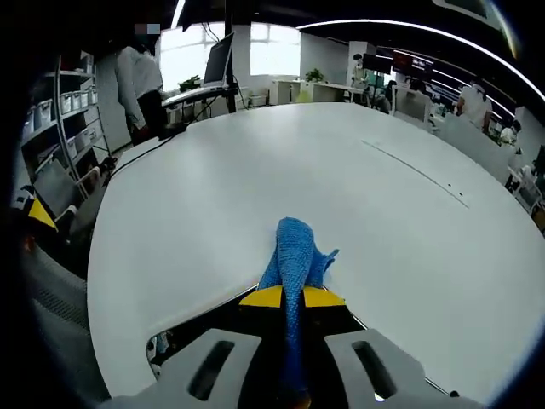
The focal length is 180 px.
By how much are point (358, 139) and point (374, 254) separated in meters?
0.33

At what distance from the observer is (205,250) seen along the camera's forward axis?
0.16 m

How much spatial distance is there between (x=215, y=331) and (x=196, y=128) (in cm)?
55.5

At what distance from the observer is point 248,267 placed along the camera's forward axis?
0.15 meters

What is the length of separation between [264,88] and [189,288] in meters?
5.15

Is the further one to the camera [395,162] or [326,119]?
[326,119]

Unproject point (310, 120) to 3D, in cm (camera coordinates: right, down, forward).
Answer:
(8.4, -26.1, 49.4)

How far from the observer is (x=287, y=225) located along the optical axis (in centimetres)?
13.7

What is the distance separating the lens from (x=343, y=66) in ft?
14.35

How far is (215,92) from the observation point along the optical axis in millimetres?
536

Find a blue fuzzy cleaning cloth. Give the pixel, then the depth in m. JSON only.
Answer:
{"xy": [291, 256], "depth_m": 0.113}

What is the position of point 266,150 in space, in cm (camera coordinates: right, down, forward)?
(-2.8, -10.3, 31.6)

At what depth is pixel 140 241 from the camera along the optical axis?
0.519 feet

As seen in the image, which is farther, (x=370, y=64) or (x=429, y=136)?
(x=370, y=64)

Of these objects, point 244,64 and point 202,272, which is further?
point 244,64

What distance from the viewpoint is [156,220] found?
0.18 metres

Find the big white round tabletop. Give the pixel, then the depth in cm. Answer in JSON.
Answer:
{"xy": [255, 162], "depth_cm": 28.2}

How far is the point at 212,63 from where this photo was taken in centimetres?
59.4
